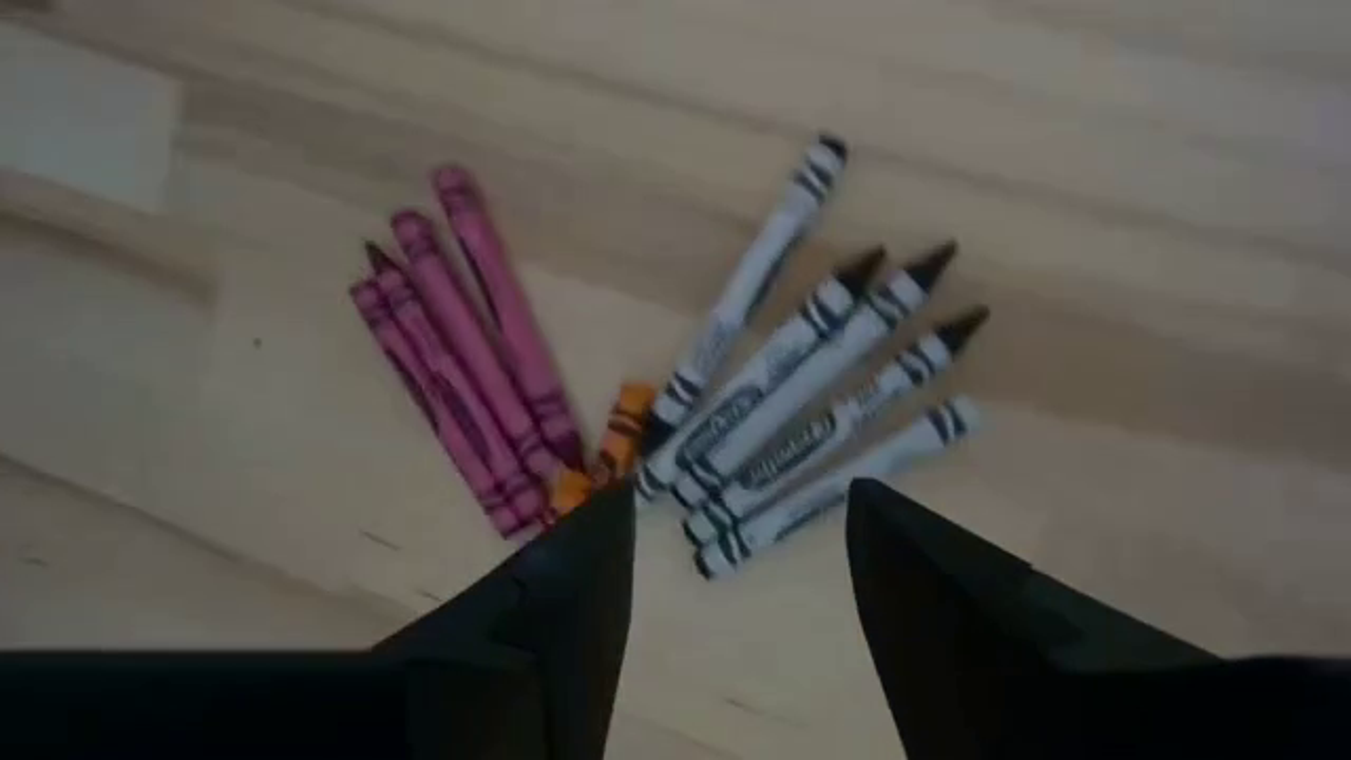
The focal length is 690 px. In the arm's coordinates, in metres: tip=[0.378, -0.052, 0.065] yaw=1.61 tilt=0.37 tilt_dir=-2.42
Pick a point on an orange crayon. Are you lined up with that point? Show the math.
Orange crayon: at (630, 419)
Spot straight below the gripper: (785, 438)
Gap right in the image ≈ -0.040 m
Gap up in the image ≈ 0.004 m
Image right, in the arm's axes = (cos(yaw), sin(yaw)) = (cos(1.61), sin(1.61)) = (-0.039, 0.999)
Image up, in the arm's axes = (-sin(yaw), cos(yaw)) = (-0.999, -0.039)
Move = gap right × image right + gap up × image up = -0.040 × (-0.039, 0.999) + 0.004 × (-0.999, -0.039) = (-0.002, -0.040) m
Target = tip + move = (0.378, -0.052) + (-0.002, -0.040) = (0.376, -0.092) m
Distance to move = √((-0.002)² + (-0.040)²) = 0.040 m
Lined up (within 0.02 m)? 0.040 ≥ 0.02, so no
